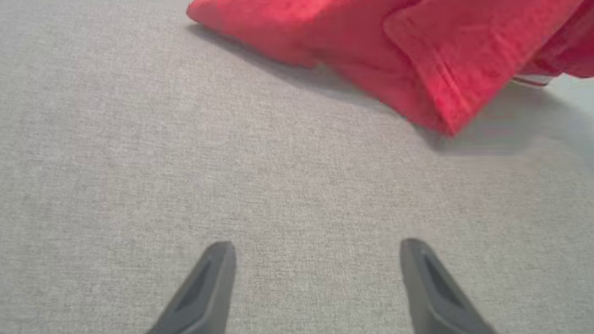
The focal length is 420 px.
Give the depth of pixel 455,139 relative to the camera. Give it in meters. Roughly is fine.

Roughly 0.29 m from the viewpoint.

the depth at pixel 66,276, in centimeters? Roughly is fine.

Depth: 16 cm.

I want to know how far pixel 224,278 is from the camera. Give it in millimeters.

Estimated at 89 mm.

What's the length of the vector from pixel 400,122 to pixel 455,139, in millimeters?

Approximately 43 mm.

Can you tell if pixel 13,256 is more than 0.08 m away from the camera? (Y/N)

Y

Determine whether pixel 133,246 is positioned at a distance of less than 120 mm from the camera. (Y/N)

N

